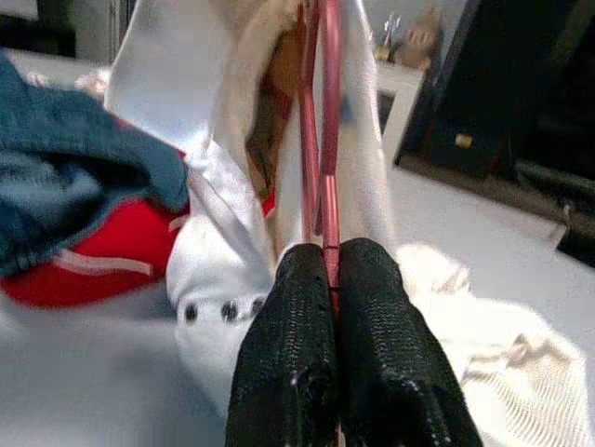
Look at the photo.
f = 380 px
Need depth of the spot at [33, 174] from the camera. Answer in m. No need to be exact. about 0.25 m
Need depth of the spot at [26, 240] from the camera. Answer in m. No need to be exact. about 0.23 m
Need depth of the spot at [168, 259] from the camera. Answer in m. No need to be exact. about 0.27 m
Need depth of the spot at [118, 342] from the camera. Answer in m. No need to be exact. about 0.24 m
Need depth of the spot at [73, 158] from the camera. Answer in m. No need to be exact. about 0.30 m
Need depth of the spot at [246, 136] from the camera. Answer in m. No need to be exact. about 0.19 m
